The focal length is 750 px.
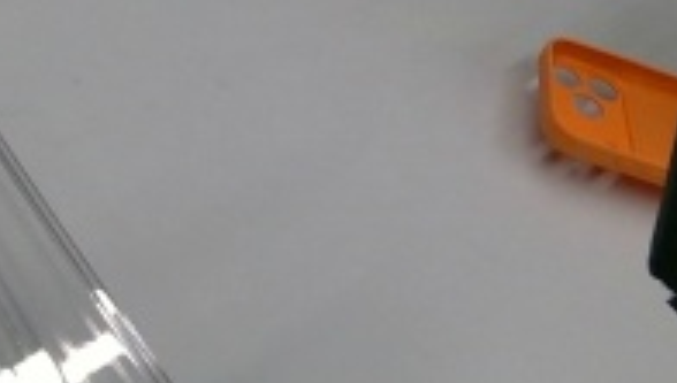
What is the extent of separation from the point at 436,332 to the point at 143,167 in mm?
129

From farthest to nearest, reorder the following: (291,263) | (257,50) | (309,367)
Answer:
(257,50), (291,263), (309,367)

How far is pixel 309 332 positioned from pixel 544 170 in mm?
149

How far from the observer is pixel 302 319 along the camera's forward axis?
0.893 ft

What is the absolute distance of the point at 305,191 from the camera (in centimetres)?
30.9

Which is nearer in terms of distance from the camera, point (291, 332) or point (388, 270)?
point (291, 332)

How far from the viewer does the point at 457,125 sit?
1.183ft

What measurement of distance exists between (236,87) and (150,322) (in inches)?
4.87

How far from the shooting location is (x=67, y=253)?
0.591 ft

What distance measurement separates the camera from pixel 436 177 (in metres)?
0.34

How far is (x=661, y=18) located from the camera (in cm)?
47.3

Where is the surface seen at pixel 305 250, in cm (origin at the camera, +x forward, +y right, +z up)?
(29.1, -1.3, -2.2)

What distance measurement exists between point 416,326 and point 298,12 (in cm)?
17.8

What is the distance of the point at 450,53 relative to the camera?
0.40 metres

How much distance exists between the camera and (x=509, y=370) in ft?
0.93

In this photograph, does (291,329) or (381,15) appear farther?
(381,15)

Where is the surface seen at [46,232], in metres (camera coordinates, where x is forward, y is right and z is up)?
(0.186, -0.075, -0.011)

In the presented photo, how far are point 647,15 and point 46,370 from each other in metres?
0.40

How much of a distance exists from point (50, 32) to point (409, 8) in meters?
0.19

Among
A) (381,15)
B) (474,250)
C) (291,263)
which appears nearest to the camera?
(291,263)

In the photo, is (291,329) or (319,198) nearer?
(291,329)

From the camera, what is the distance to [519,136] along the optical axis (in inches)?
14.50

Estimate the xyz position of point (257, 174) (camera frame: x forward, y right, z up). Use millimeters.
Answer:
(308, -34, 7)
